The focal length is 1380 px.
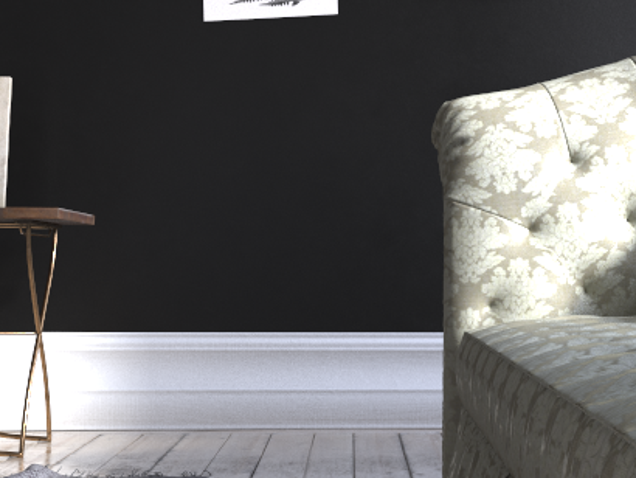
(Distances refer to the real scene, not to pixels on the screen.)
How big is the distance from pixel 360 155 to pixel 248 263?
21.0 inches

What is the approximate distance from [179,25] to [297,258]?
91 cm

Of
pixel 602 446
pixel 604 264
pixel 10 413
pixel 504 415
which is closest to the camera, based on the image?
pixel 602 446

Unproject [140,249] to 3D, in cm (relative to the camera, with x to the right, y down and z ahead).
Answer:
(-60, 3, 483)

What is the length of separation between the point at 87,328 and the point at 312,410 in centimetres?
81

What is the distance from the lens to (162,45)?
484 centimetres

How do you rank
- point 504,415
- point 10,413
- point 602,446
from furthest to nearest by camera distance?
point 10,413, point 504,415, point 602,446

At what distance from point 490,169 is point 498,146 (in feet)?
0.19

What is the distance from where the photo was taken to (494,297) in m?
2.91

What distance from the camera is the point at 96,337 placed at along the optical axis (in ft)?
15.8

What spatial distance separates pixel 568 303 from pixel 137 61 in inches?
94.0

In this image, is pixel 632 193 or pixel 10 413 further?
pixel 10 413

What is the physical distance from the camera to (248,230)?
4822 mm

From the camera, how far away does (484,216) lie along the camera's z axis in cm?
293

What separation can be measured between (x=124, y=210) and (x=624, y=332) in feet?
9.89

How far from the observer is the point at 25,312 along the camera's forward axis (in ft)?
15.9

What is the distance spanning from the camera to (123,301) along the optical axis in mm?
4826

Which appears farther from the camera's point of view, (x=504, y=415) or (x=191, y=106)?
(x=191, y=106)

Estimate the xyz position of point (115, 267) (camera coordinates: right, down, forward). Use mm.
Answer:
(-684, 95, 4830)

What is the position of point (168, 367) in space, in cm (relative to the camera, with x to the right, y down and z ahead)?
(-50, 43, 480)

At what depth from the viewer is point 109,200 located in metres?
4.84

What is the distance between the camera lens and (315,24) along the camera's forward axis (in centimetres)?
483

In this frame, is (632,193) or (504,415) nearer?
(504,415)
